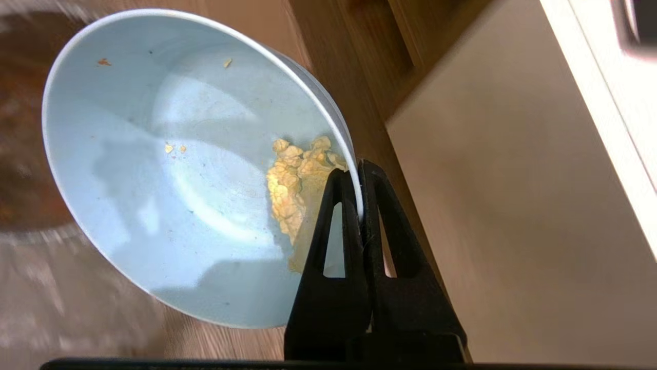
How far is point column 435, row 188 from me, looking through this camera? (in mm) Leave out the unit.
424
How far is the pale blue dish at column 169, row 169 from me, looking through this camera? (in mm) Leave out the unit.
161
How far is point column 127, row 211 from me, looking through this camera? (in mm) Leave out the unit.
145
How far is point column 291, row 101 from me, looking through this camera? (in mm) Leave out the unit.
141
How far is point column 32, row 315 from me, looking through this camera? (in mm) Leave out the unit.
261
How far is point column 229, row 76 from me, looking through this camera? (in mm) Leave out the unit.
139
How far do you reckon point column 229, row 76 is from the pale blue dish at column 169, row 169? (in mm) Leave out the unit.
57
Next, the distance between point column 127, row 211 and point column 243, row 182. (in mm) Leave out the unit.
53
